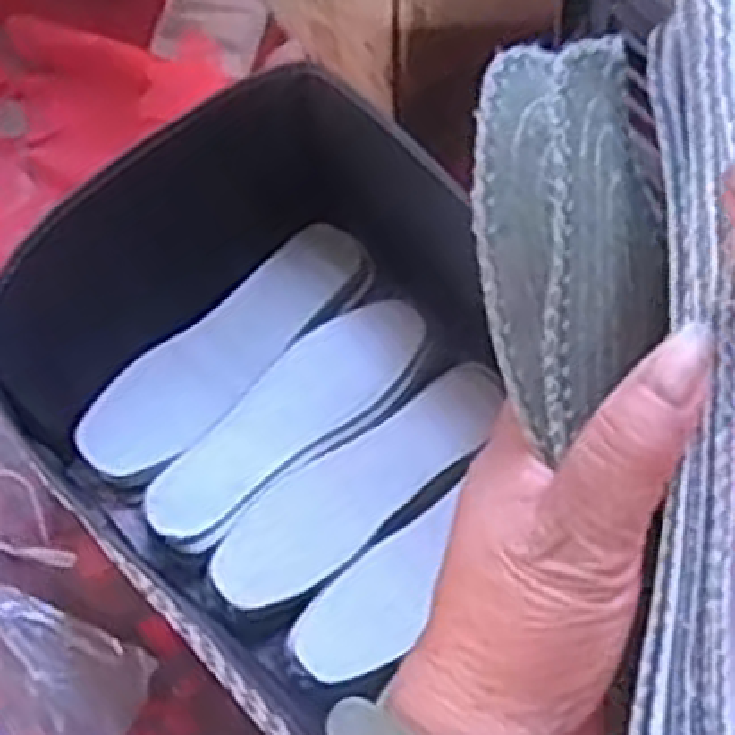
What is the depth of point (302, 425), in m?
0.821
